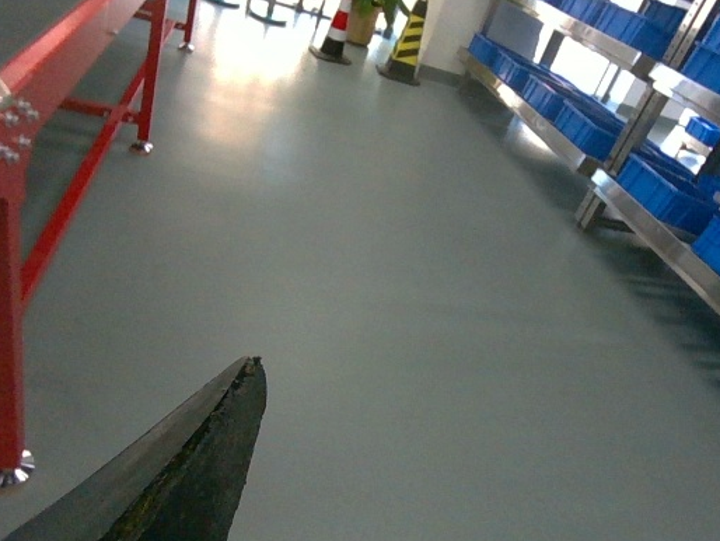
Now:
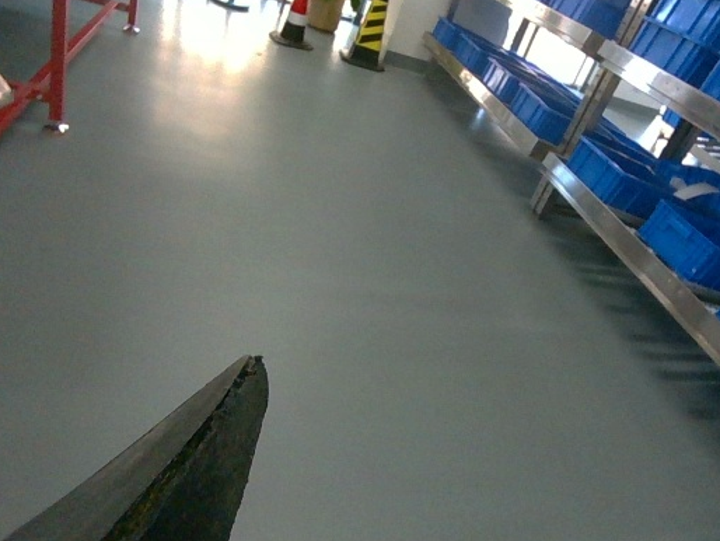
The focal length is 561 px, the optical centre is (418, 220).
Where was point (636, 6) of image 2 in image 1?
[685, 30]
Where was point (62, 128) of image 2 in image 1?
[147, 147]
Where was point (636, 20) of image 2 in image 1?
[685, 44]
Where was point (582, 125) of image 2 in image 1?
[629, 143]
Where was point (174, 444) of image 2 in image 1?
on the gripper
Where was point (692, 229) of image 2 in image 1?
out of view
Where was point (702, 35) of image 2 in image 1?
out of view
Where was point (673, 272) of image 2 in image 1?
out of view
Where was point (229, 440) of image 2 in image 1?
on the gripper
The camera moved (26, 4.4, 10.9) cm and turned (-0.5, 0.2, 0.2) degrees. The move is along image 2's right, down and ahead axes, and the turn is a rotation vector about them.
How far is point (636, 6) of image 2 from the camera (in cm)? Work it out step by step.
In image 1: (685, 30)
Lens distortion: small
With the camera's turn undone = (685, 30) rotated by (0.5, -0.2, -0.2) degrees = (683, 24)
Shift in x = 683 − 636 = 47 px
Pixels from centre = 683 − 418 = 265 px
Depth = (focal length × move right − pixels from centre × move ahead) / shift = (561 × 26 − 265 × 10.9) / 47 = (14586 − 2888.5) / 47 = 11697.5 / 47 = 248.9 cm
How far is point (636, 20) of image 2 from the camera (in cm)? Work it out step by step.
In image 1: (685, 44)
Lens distortion: small
With the camera's turn undone = (685, 44) rotated by (0.5, -0.2, -0.2) degrees = (683, 38)
Shift in x = 683 − 636 = 47 px
Pixels from centre = 683 − 418 = 265 px
Depth = (focal length × move right − pixels from centre × move ahead) / shift = (561 × 26 − 265 × 10.9) / 47 = (14586 − 2888.5) / 47 = 11697.5 / 47 = 248.9 cm
